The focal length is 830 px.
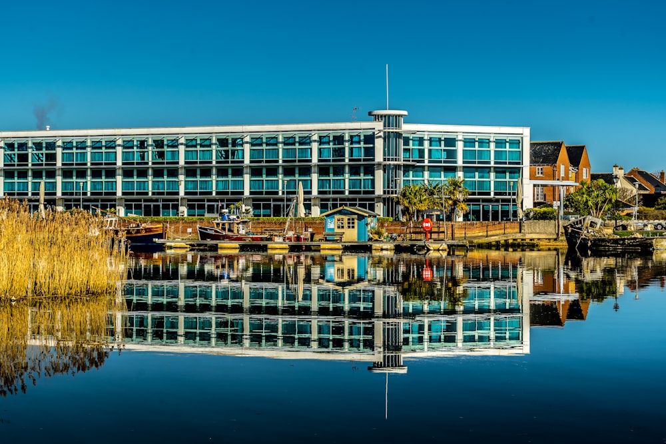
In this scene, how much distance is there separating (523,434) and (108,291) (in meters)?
19.4

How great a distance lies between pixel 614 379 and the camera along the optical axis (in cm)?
1520

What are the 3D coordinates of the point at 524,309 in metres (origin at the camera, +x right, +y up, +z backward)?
(5.92, -2.72, -25.62)

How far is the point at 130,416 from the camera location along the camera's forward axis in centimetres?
1239

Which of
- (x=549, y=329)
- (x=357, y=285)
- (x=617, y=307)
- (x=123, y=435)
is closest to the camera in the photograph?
(x=123, y=435)

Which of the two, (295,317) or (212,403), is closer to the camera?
(212,403)

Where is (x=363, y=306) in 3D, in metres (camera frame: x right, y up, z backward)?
(0.95, -2.66, -26.08)

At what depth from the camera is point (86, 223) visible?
27.2m

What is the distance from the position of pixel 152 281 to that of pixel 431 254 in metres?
31.5

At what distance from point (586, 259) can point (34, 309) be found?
43532 millimetres

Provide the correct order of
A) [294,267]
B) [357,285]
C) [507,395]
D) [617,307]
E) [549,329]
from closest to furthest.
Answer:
[507,395] < [549,329] < [617,307] < [357,285] < [294,267]

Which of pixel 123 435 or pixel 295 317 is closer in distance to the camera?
pixel 123 435

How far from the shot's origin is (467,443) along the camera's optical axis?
1104 centimetres

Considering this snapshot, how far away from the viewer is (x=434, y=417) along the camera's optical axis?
1240cm

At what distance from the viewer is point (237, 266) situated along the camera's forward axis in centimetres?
4750

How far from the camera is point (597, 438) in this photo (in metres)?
11.3

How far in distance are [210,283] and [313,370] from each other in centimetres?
1904

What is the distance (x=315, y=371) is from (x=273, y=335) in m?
4.37

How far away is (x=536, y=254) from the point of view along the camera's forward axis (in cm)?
6500

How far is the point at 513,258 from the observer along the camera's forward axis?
57.5 m

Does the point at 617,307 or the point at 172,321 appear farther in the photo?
the point at 617,307

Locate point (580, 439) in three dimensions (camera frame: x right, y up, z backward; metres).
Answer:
(3.35, -2.94, -11.24)

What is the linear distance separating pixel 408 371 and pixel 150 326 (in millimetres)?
8172
